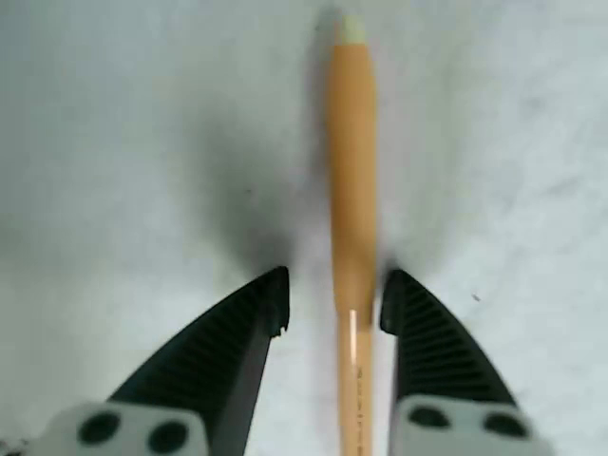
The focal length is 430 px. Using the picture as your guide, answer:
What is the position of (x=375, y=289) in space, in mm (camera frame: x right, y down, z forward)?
(20, 19, 136)

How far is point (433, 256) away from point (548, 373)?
0.205 feet

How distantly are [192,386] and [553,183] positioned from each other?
10.8 cm

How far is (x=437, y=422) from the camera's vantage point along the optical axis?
8.0cm

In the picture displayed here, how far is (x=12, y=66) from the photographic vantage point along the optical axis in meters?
0.114

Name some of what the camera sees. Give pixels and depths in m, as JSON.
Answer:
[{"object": "table", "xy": [133, 133], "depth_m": 0.121}]

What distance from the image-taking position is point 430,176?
0.121 meters

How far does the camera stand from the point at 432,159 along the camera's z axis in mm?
119

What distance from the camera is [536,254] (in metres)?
0.130

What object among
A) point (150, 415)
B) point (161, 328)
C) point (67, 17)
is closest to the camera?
point (150, 415)

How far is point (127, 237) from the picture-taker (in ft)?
0.442

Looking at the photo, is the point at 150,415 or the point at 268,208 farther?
the point at 268,208

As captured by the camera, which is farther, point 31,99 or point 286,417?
point 286,417

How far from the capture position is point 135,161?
0.124 meters

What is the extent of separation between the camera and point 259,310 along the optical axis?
0.111 metres

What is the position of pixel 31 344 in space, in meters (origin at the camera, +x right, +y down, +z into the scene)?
(-0.101, 0.041, 0.153)

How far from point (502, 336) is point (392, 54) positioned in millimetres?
96
